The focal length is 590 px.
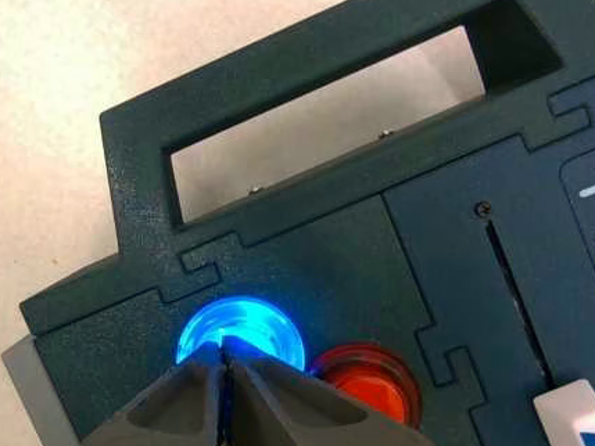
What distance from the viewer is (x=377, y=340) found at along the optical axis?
157mm

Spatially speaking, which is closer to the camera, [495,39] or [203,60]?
[495,39]

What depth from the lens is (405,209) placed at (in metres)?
0.156

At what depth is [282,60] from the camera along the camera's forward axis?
0.151m

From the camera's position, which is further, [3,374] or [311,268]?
[3,374]

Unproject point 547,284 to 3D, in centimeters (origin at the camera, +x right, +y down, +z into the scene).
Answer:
(6.2, 1.6, 16.2)

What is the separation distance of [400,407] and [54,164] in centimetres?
16.1

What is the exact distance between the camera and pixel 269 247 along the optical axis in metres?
0.152

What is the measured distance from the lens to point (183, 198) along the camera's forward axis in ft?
0.780

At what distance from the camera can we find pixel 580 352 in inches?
6.46

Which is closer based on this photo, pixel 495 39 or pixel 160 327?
pixel 160 327

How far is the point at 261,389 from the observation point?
0.103 metres

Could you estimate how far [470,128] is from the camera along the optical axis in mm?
158

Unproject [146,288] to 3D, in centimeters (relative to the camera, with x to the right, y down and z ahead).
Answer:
(-3.9, 1.7, 14.9)

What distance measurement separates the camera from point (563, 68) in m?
0.160

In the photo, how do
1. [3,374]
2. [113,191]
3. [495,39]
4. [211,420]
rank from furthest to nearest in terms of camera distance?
[3,374]
[495,39]
[113,191]
[211,420]

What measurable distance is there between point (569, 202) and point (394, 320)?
0.052 meters

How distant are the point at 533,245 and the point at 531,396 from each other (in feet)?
0.129

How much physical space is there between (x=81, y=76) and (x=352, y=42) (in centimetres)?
12.4

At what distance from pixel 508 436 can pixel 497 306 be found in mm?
35

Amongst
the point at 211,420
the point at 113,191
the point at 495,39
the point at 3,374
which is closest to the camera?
the point at 211,420

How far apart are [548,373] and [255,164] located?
12.8cm

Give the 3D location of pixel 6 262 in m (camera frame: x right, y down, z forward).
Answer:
(-0.120, 0.016, 0.226)
